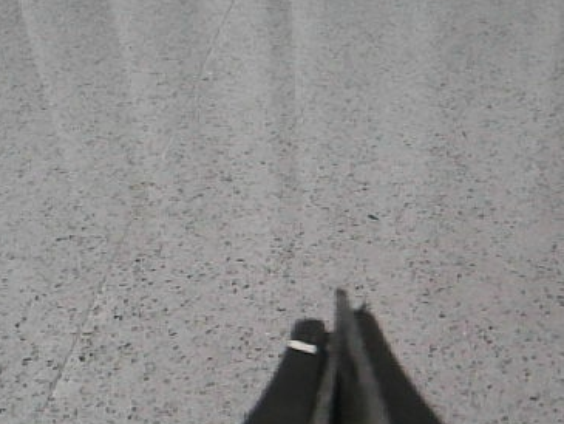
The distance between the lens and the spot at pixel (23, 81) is 52.7 cm.
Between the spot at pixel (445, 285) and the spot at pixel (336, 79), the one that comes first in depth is the spot at pixel (445, 285).
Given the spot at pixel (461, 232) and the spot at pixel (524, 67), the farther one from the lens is the spot at pixel (524, 67).
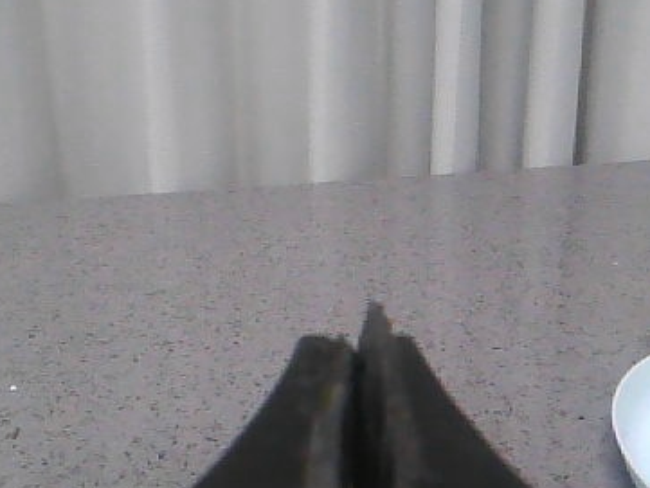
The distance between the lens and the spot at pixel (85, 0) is 68.2 cm.
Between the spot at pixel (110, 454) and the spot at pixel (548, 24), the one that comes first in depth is the spot at pixel (110, 454).
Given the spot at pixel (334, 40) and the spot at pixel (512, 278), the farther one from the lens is the spot at pixel (334, 40).
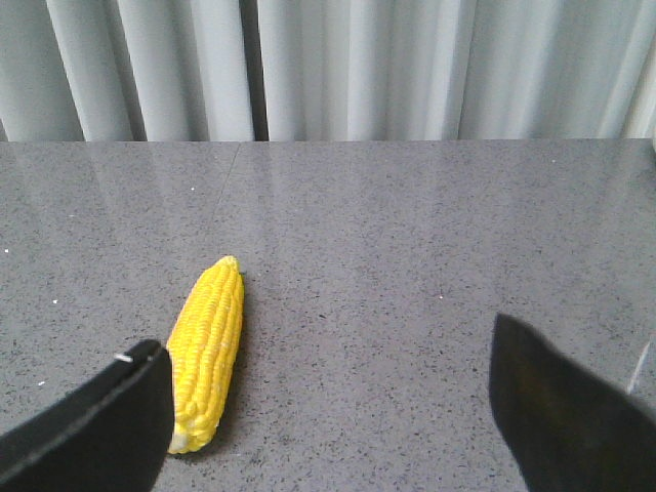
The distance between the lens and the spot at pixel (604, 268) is 47.4 cm.
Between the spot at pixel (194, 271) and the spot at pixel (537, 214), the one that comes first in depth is the spot at pixel (194, 271).
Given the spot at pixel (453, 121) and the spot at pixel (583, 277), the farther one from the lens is the spot at pixel (453, 121).
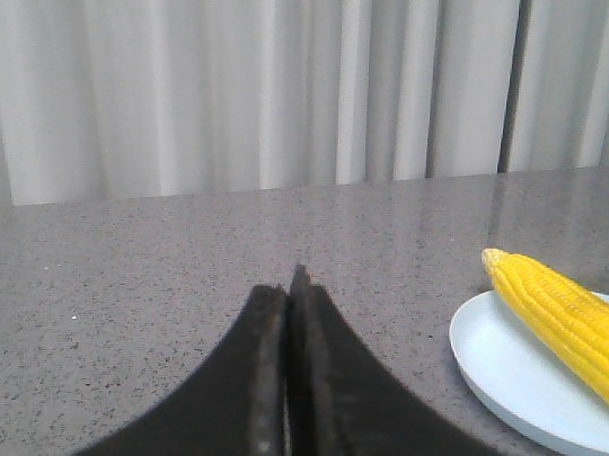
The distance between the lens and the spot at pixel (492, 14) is 72.2 cm.
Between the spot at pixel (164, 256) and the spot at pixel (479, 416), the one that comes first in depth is the spot at pixel (479, 416).
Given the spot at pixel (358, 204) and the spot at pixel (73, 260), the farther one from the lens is the spot at pixel (358, 204).
